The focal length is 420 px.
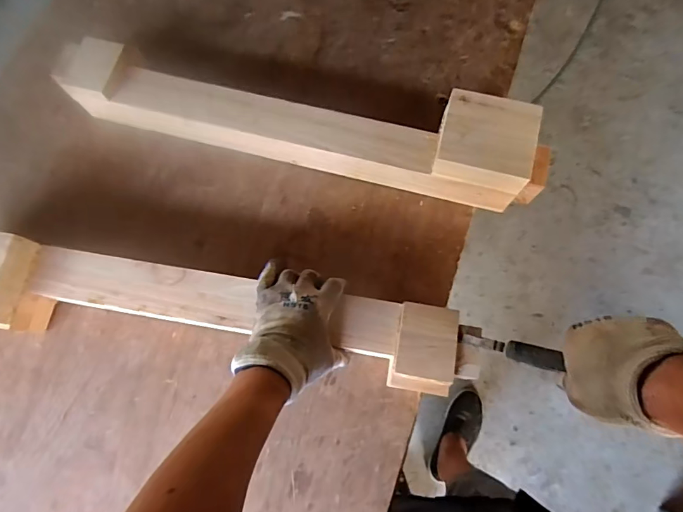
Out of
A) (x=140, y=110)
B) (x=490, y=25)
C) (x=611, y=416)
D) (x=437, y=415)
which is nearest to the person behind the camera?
(x=611, y=416)

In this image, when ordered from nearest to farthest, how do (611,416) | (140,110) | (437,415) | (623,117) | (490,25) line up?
1. (611,416)
2. (140,110)
3. (490,25)
4. (437,415)
5. (623,117)

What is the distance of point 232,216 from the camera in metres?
0.624

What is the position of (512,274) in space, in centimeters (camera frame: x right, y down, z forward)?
(54.0, 5.9, 133.2)

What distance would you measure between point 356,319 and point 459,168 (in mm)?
236

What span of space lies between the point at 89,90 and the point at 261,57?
265 millimetres

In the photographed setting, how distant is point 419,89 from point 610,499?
4.014 ft

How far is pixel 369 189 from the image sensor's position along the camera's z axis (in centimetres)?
63.5

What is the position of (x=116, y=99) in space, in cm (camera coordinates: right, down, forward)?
(-32.5, -22.6, 61.0)

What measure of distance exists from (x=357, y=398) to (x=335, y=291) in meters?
0.153

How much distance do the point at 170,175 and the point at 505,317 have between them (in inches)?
42.72

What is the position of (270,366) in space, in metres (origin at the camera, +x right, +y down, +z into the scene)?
(-0.071, 0.110, 0.421)

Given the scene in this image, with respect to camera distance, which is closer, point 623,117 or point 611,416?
point 611,416

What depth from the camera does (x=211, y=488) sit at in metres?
0.303

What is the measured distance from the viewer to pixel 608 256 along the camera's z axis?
4.399 ft

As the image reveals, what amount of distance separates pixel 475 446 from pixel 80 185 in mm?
1188

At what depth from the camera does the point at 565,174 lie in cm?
141.7

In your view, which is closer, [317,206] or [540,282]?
[317,206]

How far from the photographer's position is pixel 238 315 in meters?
0.520

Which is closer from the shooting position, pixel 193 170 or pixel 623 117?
pixel 193 170

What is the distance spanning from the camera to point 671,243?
1.316 m

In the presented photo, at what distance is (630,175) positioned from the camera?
139.0cm

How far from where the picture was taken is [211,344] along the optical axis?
58.8 centimetres
